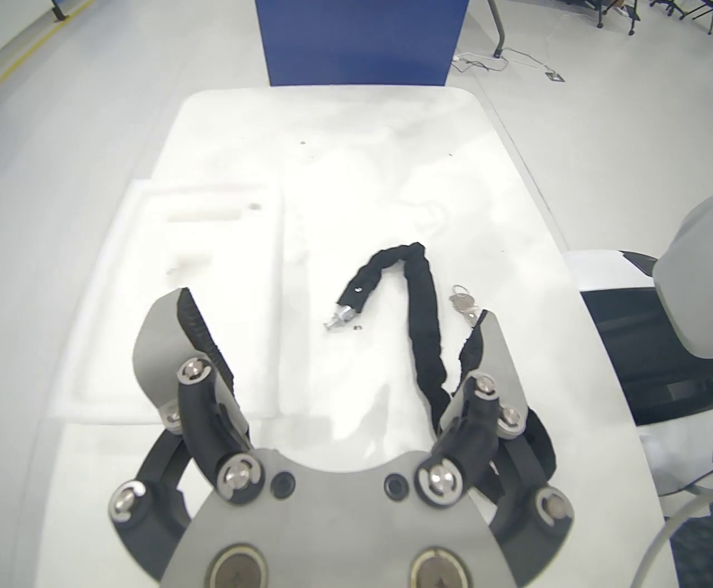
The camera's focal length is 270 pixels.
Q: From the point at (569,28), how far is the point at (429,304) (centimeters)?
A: Roughly 395.6 cm.
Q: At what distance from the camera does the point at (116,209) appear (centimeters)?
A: Roughly 113.6 cm.
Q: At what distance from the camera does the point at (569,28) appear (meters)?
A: Around 2.279 m.
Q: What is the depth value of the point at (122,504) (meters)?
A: It's about 0.062 m away.
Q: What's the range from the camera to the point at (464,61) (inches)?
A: Approximately 71.2 in.
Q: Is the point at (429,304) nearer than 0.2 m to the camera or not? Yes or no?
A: no
